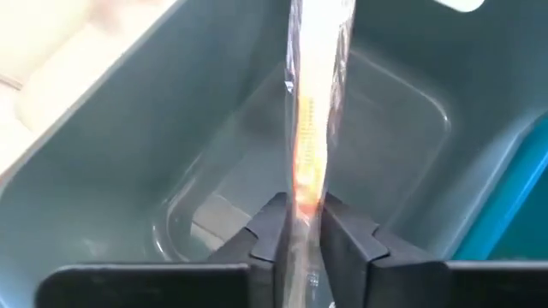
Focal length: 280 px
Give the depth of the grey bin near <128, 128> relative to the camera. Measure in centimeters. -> Approximately 12.2 cm
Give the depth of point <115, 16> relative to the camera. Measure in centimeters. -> Approximately 21.0 cm
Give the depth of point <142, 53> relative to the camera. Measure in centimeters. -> Approximately 10.9 cm
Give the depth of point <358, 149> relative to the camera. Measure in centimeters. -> Approximately 16.5 cm
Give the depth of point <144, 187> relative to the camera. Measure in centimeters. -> Approximately 15.0 cm
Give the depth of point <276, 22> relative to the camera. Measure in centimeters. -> Approximately 16.3 cm
